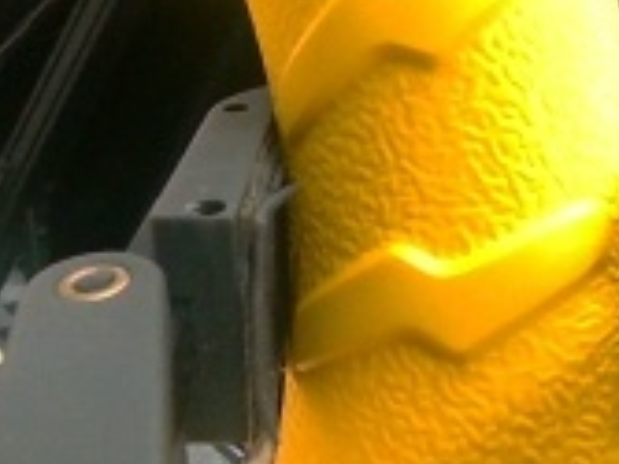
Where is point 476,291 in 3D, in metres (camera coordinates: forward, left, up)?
(0.079, -0.017, -0.006)

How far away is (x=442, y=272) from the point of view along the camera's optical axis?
0.079 metres

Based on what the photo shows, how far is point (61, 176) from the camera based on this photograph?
1607 millimetres

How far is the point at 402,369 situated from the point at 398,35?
0.034 meters

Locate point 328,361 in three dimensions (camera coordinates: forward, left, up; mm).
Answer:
(86, -2, -14)

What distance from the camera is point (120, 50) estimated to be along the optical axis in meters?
1.500

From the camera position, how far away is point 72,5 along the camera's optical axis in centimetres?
163.8

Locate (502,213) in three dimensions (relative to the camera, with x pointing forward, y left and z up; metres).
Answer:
(0.079, -0.019, 0.002)

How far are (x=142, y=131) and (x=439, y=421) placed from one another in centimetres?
153.1

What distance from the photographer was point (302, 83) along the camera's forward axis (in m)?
0.086

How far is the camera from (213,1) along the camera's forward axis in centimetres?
145.7

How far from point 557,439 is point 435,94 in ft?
0.121

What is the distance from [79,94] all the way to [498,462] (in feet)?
4.927

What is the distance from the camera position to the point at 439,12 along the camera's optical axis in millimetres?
78

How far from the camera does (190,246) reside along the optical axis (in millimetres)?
77

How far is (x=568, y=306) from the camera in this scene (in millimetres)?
80

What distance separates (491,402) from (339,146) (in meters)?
0.030
